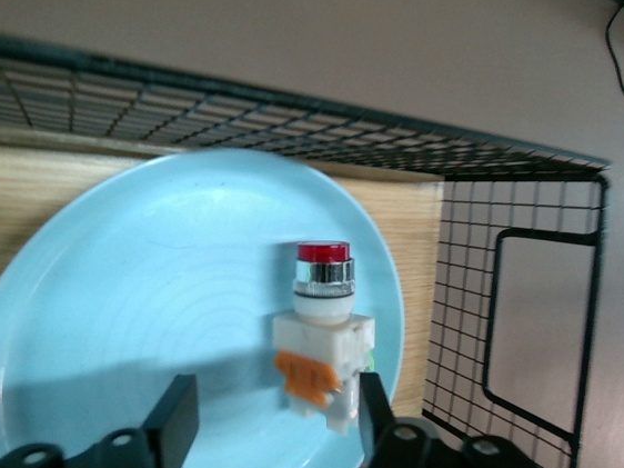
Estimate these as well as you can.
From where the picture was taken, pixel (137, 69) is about 9 cm away.
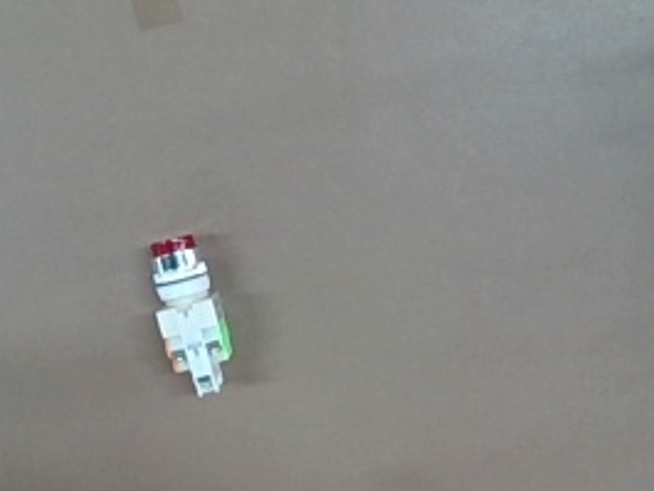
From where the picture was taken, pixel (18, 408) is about 53 cm away.
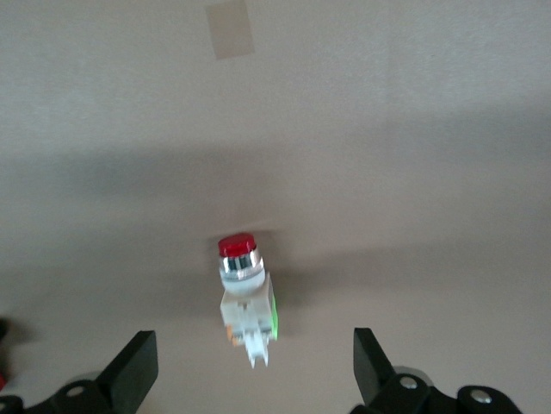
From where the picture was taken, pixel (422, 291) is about 24 cm away.
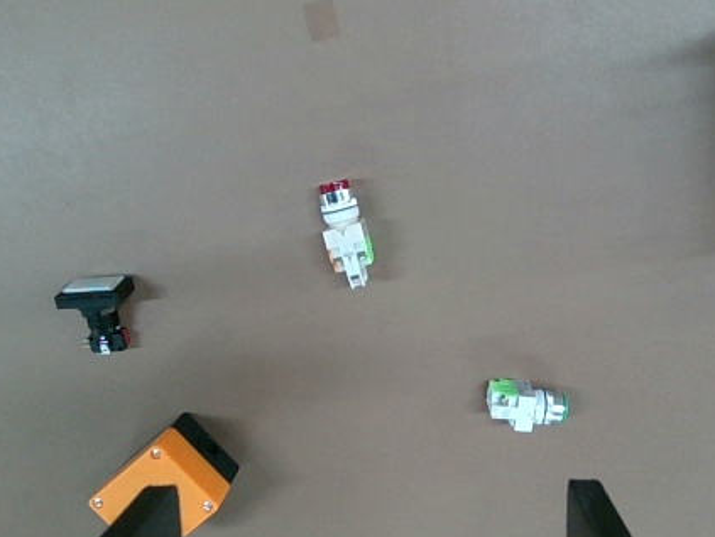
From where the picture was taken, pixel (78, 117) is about 54 cm away.
